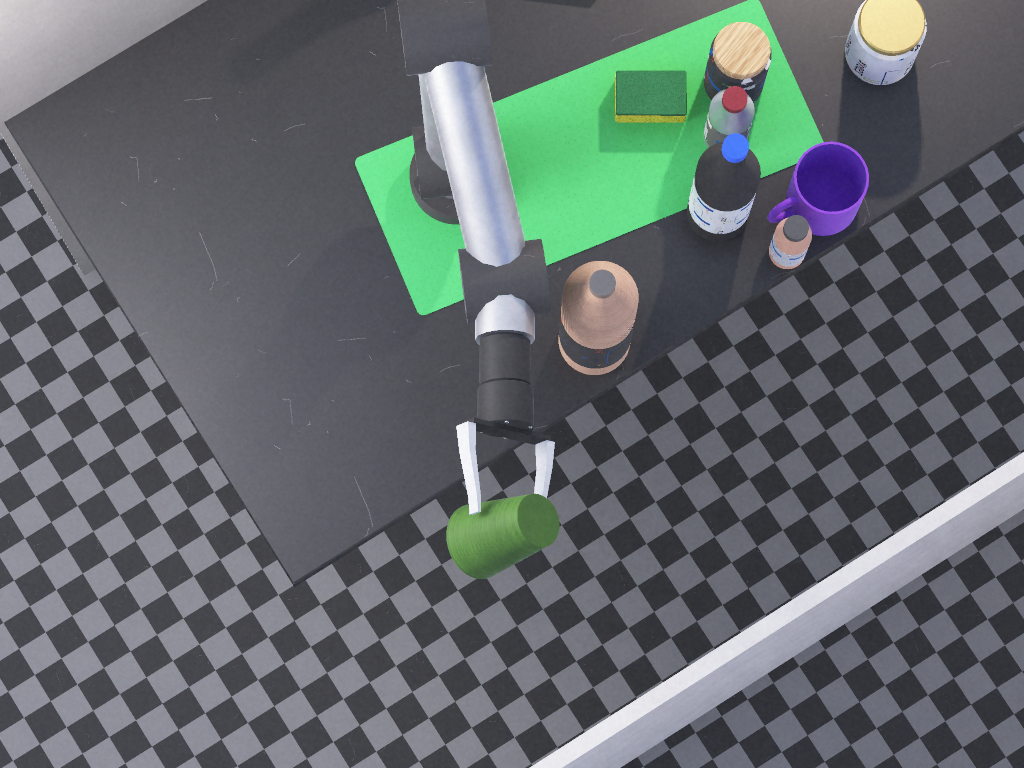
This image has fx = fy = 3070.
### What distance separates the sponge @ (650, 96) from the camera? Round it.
around 3.8 metres

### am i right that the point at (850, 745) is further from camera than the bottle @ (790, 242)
yes

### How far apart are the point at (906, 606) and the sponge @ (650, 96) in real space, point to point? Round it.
around 1.1 metres

